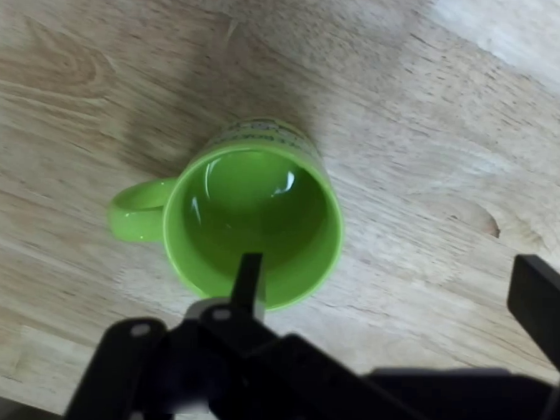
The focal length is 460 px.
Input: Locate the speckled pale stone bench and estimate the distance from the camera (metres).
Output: not in frame
